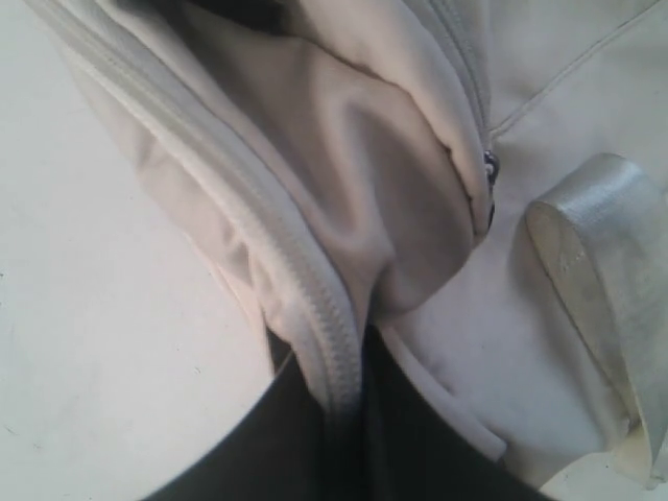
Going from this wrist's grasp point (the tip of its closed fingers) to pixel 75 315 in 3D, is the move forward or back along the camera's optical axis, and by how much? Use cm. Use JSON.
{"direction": "forward", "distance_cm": 16.0}

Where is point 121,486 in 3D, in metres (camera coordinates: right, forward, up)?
(-0.106, 0.261, -0.130)

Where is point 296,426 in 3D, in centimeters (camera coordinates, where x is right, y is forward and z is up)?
(-0.5, 7.6, -2.9)

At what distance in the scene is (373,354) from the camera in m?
0.100

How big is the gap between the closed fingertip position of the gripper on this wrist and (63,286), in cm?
22.1

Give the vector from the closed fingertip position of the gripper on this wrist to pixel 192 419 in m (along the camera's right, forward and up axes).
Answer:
(-0.074, 0.149, -0.068)

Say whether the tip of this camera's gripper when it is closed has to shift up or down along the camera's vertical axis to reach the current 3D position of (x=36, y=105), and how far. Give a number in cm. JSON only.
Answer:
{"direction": "up", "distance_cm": 10.3}

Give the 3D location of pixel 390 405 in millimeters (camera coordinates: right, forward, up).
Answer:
(9, 82, -28)

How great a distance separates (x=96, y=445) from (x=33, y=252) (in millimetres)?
109

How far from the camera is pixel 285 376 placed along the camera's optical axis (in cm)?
9.2

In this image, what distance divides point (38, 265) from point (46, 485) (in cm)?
11.3

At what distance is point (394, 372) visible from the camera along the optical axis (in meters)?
0.093

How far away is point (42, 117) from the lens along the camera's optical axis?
0.304m

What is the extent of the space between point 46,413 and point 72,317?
49 mm

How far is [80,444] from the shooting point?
26.5 centimetres

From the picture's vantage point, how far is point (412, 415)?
0.261ft

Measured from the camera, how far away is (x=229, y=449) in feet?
0.233

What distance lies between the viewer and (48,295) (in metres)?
0.282

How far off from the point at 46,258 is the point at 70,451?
0.102 m

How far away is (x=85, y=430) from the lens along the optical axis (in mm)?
266

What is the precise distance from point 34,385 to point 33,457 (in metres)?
0.035

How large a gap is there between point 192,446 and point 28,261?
135 mm
